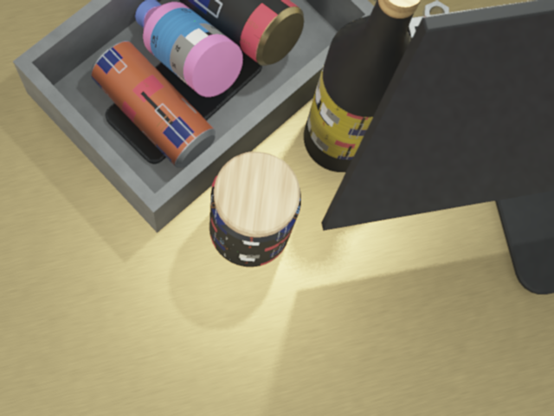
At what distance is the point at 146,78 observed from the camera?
34.42 inches

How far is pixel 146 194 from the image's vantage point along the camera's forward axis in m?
0.82

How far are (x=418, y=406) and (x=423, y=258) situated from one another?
0.14 meters

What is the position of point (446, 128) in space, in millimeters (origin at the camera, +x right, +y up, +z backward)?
(110, 52, -593)

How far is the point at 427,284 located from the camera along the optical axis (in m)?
0.90

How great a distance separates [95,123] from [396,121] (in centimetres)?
43.8

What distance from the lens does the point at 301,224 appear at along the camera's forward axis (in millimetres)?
904

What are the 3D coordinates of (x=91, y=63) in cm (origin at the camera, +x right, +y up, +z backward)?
(-19.2, 14.9, -93.0)

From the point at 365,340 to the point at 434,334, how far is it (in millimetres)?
68

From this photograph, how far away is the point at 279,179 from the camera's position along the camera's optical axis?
2.566ft

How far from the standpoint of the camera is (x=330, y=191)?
91.6 cm

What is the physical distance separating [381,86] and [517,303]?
29.8 centimetres

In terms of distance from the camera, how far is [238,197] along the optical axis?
775 mm

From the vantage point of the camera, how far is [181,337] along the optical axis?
86.2cm

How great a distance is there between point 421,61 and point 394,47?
0.23 meters

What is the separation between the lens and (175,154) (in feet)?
2.84

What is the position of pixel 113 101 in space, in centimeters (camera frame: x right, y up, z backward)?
(-16.3, 10.6, -89.7)

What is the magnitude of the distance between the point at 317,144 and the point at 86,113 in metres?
0.24
